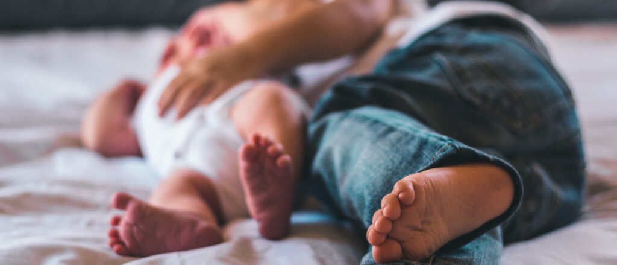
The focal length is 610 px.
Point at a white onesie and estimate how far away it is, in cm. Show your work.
Pixel: (196, 139)
Edges: (141, 97), (247, 209)
Apparent span = √((247 − 141)² + (209 − 97)²) = 154 px
Physical span ≈ 17.0 cm
Depth = focal length × physical span ÷ apparent span = 610 × 17.0 ÷ 154 = 67.3 cm
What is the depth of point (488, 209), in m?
0.44
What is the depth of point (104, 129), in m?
0.85
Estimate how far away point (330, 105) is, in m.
0.61
